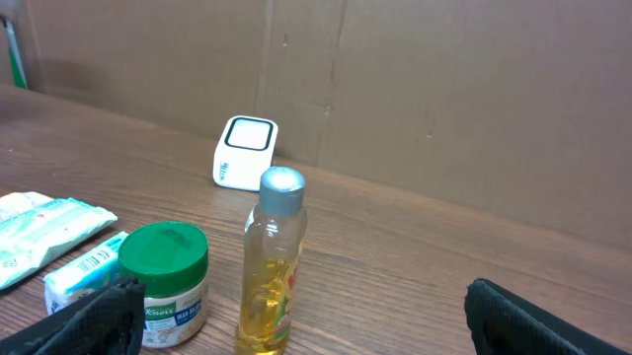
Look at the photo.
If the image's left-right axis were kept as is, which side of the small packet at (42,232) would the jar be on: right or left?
right

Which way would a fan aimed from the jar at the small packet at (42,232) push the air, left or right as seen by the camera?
left

